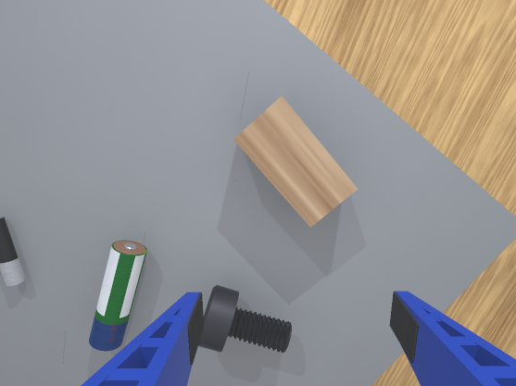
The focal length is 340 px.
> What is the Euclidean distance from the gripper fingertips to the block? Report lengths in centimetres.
8.8 centimeters
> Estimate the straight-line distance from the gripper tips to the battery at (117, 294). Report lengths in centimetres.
14.1 centimeters
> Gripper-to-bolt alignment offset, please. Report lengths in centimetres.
left 2.7 centimeters, then down 6.3 centimeters
